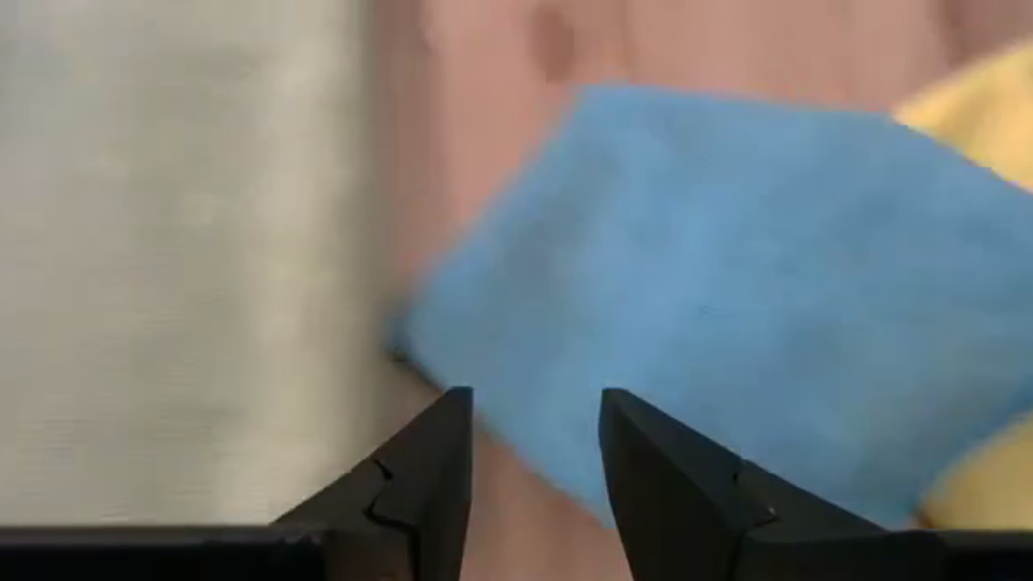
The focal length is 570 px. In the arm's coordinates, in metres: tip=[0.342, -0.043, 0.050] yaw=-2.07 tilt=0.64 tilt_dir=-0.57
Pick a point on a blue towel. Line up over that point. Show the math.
Blue towel: at (717, 279)
Where the gripper would land: (518, 441)
Error right in the picture ~ 0.060 m
Error up in the picture ~ 0.046 m
Picture right, in the arm's axes = (cos(yaw), sin(yaw)) = (cos(-2.07), sin(-2.07)) = (-0.479, -0.878)
Picture up, in the arm's axes = (-sin(yaw), cos(yaw)) = (0.878, -0.479)
Move = error right * picture right + error up * picture up = 0.060 * (-0.479, -0.878) + 0.046 * (0.878, -0.479) = (0.012, -0.075) m
Goal = tip + move = (0.342, -0.043) + (0.012, -0.075) = (0.354, -0.118) m
Distance to move = sqrt(0.012**2 + (-0.075)**2) = 0.076 m
Lined up already (within 0.02 m)? 0.076 >= 0.02, so no
